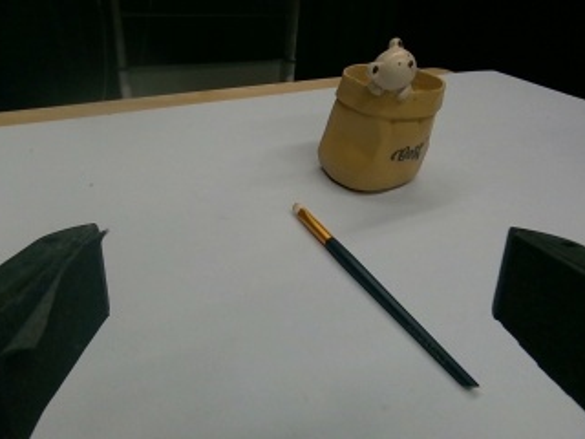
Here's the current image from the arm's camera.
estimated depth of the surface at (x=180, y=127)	38.1 cm
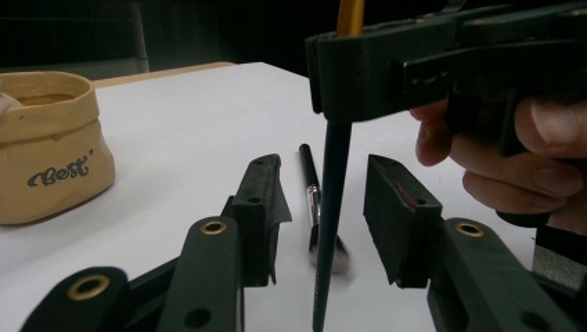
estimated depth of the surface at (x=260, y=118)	37.5 cm
